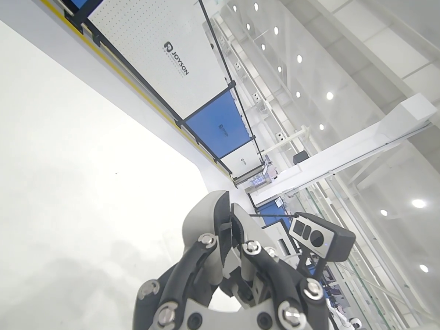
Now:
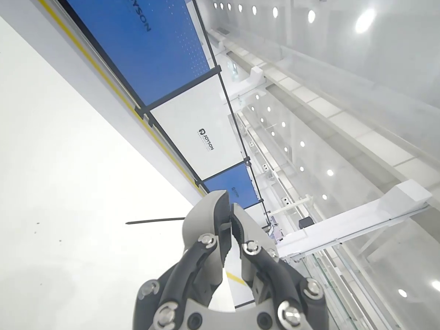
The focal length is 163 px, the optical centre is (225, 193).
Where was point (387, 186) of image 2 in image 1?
[391, 106]
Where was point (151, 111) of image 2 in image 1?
[89, 17]
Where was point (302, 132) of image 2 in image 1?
[299, 41]
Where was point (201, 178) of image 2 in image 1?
[182, 117]
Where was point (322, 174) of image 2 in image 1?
[321, 98]
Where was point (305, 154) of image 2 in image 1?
[302, 73]
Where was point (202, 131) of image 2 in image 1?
[169, 45]
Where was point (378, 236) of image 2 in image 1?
[369, 162]
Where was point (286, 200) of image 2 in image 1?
[280, 136]
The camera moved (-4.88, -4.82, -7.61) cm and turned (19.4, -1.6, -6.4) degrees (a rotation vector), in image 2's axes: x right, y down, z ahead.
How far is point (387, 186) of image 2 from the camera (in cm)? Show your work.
Match in image 1: (391, 106)
Lens distortion: small
With the camera's turn undone = (391, 106) rotated by (-19.4, 1.6, 6.4) degrees = (389, 184)
Parallax in x = 389 - 387 = 2 px, too small to triangulate
Depth ≈ 275.3 cm
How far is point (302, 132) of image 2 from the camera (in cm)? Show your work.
Match in image 1: (299, 41)
Lens distortion: small
With the camera's turn undone = (299, 41) rotated by (-19.4, 1.6, 6.4) degrees = (300, 128)
Parallax in y = 128 - 132 = -4 px, too small to triangulate
Depth ≈ 420.4 cm
